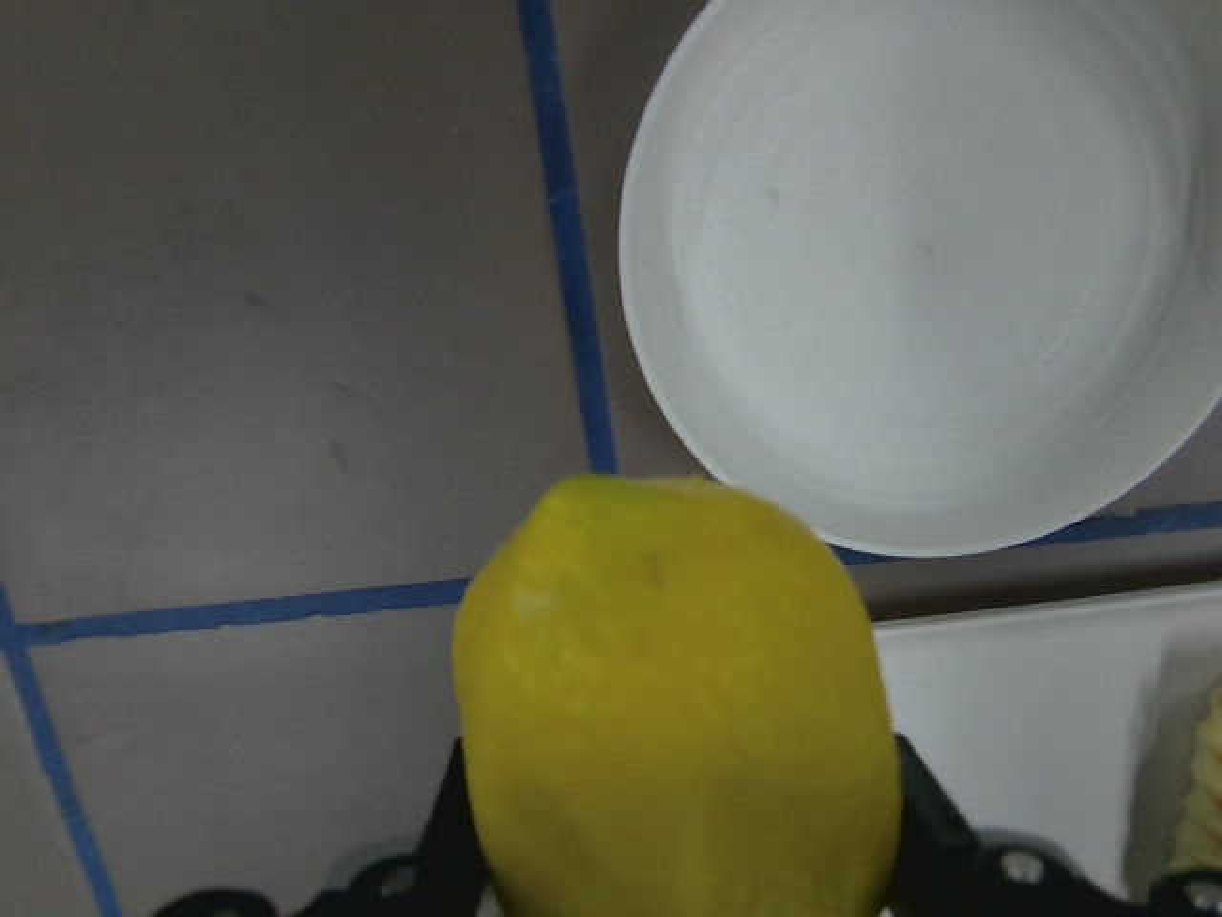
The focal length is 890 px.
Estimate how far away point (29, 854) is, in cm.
37.3
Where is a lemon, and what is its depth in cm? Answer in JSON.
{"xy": [676, 721], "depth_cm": 11.9}
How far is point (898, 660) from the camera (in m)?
0.334
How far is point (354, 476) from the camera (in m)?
0.319
